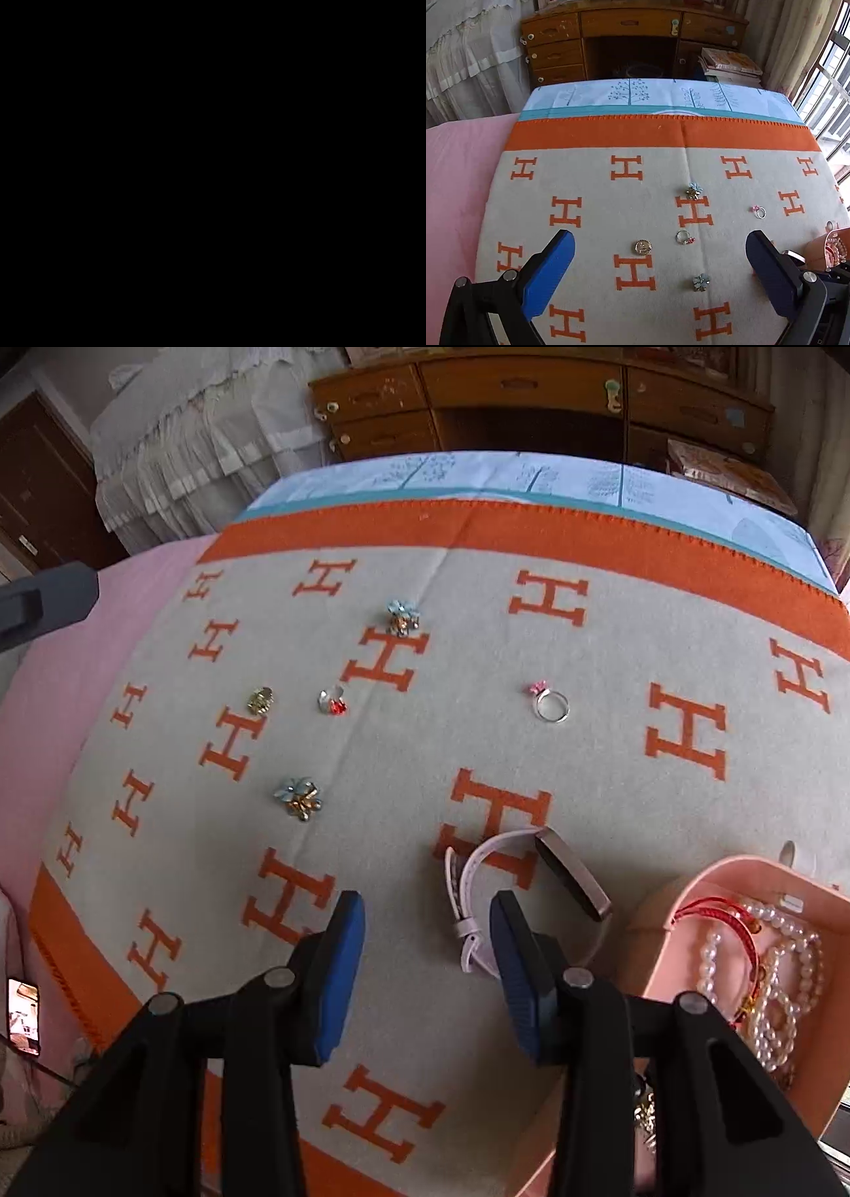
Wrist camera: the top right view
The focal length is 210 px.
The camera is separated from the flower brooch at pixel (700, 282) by 0.21 meters.
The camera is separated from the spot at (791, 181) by 0.29 meters.
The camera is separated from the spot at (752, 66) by 0.72 meters.
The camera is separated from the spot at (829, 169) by 0.30 meters.
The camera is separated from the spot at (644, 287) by 0.21 meters.
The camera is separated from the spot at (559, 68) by 1.02 meters.
